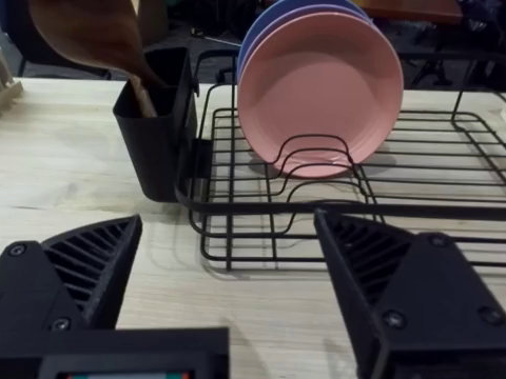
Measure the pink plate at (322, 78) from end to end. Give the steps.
Physical span ≈ 17.4 cm
Edge pixels: (244, 134), (396, 53)
Apparent span = √((396 − 244)² + (134 − 53)²) = 172 px
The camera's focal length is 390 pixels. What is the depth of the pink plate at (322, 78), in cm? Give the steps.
Depth = focal length × physical span ÷ apparent span = 390 × 17.4 ÷ 172 = 39.5 cm
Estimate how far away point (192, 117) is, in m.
0.436
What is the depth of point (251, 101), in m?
0.426
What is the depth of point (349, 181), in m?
0.443
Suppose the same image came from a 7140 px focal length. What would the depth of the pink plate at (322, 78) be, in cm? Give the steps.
Depth = focal length × physical span ÷ apparent span = 7140 × 17.4 ÷ 172 = 722.3 cm
